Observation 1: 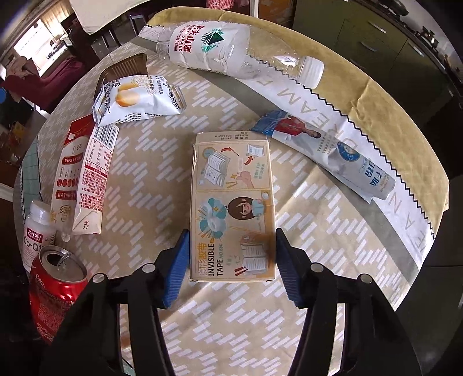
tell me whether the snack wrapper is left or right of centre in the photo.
Right
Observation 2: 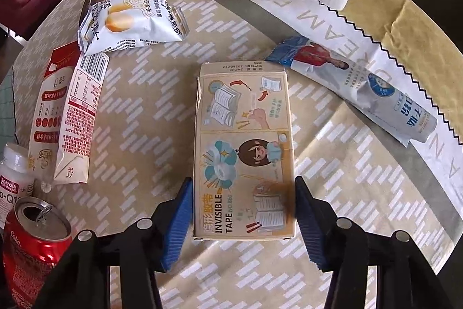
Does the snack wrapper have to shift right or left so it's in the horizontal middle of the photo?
Left
